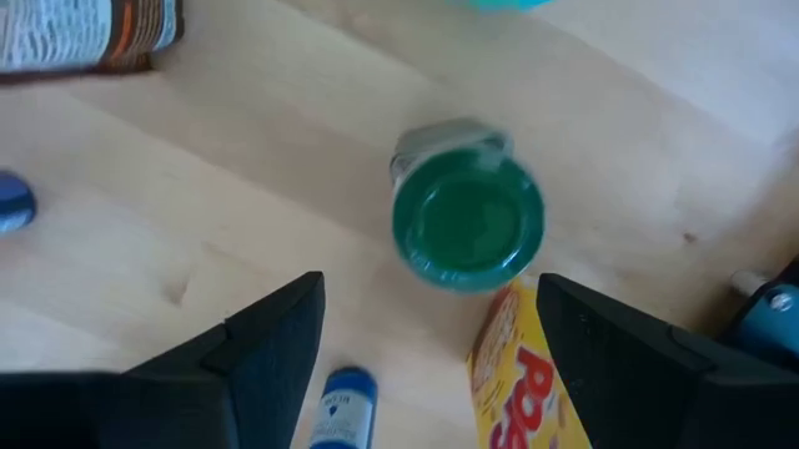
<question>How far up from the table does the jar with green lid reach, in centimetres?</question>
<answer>10.9</answer>
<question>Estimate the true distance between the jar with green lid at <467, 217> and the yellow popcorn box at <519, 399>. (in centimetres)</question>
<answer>10.6</answer>
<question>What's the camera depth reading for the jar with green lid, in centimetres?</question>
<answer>11.5</answer>
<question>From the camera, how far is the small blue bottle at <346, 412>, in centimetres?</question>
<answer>22.3</answer>
